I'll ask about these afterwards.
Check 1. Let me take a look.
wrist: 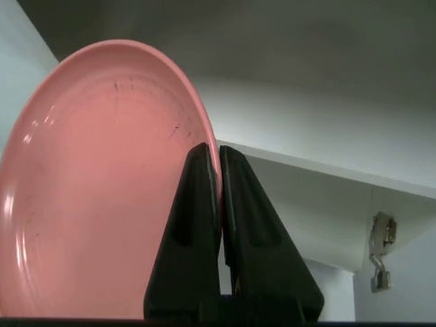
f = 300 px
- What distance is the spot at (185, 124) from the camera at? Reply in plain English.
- About 15.3 centimetres.
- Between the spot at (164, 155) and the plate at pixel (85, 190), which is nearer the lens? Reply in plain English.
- Pretty sure it's the spot at (164, 155).
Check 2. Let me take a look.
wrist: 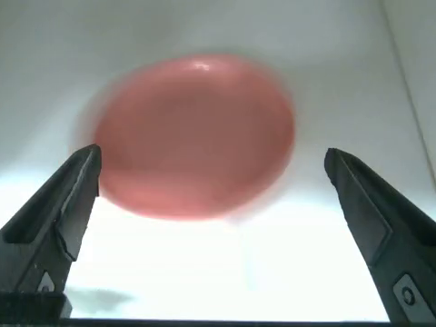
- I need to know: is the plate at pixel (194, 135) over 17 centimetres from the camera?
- yes
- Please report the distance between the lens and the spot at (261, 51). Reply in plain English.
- It's 29.8 centimetres away.
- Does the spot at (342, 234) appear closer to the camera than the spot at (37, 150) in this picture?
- yes
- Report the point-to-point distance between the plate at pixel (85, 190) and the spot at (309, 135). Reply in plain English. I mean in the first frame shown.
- Around 19.9 centimetres.
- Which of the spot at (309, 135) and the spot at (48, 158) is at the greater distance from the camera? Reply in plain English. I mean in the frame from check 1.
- The spot at (309, 135).
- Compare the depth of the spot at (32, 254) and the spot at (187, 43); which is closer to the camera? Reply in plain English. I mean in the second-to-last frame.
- The spot at (32, 254) is the nearer one.
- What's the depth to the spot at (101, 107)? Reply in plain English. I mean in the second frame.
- Close to 28.9 centimetres.
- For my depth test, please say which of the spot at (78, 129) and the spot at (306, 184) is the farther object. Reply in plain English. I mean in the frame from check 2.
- The spot at (78, 129) is the more distant one.
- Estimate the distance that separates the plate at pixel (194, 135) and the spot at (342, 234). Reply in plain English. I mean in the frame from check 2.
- I'd say 13.3 centimetres.
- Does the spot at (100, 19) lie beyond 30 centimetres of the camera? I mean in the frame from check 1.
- yes
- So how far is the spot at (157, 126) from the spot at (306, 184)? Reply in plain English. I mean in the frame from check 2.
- Roughly 13.6 centimetres.
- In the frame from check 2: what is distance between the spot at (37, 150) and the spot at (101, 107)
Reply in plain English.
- Best guess: 7.2 centimetres.
